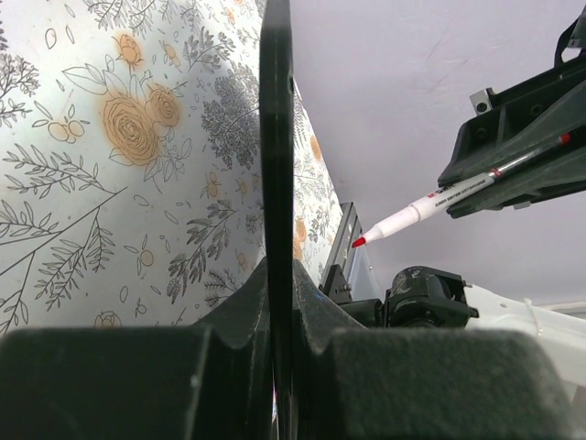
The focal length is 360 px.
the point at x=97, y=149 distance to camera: 18.7 centimeters
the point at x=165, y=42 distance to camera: 26.0 centimeters
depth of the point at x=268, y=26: 6.6 centimeters
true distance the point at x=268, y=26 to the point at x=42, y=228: 13.9 centimeters
